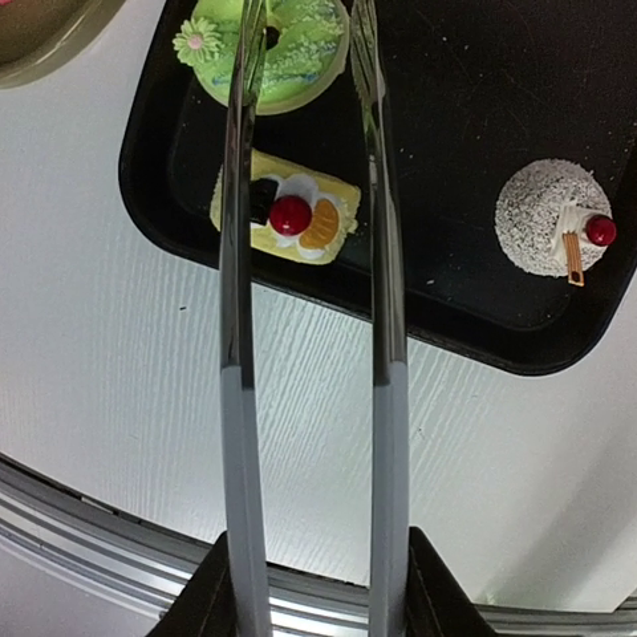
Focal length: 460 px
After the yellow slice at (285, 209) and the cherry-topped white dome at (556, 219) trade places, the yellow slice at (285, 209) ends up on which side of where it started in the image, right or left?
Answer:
right
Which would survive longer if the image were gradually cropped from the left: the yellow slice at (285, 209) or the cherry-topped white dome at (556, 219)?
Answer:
the cherry-topped white dome
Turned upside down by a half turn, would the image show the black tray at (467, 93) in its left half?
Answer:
yes
